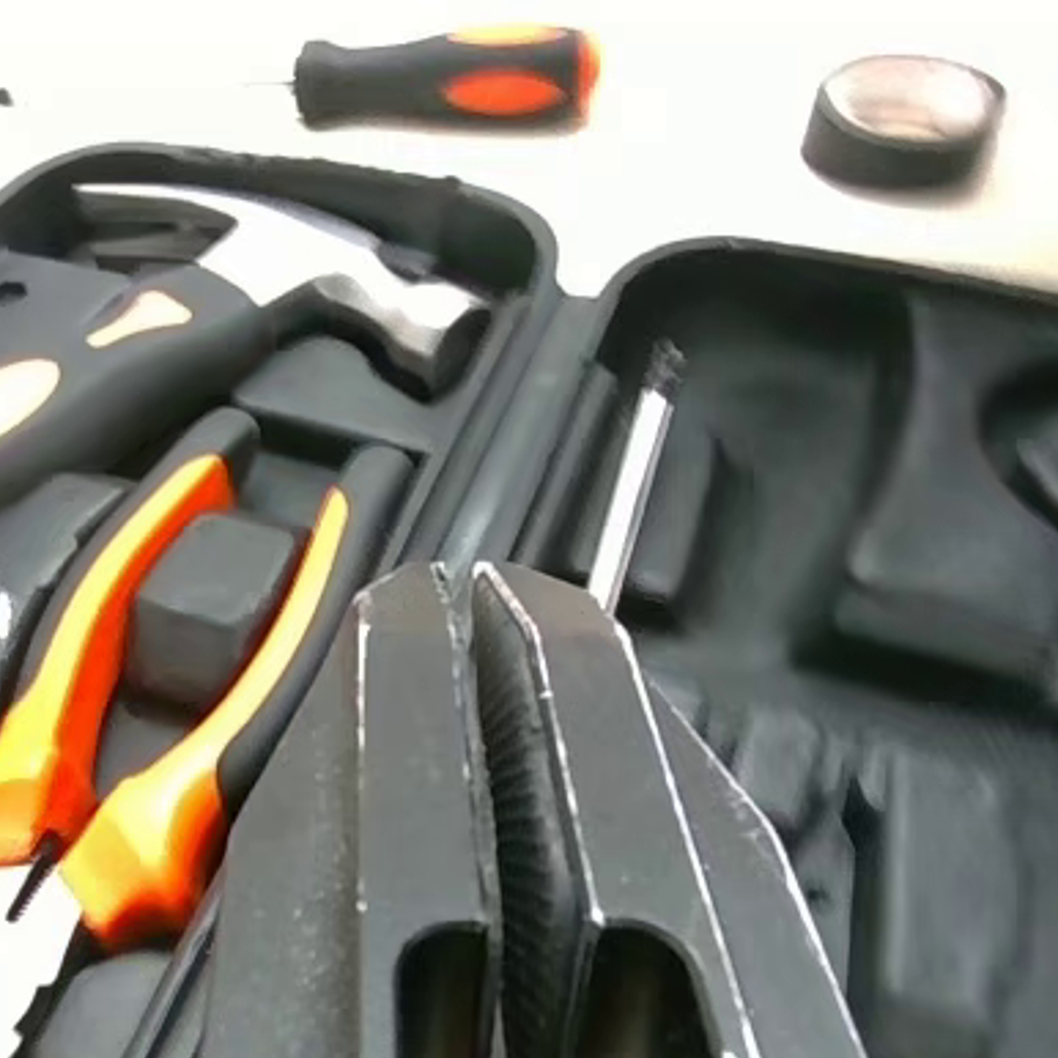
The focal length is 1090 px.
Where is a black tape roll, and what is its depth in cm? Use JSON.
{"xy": [903, 116], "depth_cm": 30.1}
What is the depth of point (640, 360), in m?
0.23
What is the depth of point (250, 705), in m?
0.17
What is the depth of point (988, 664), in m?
0.18
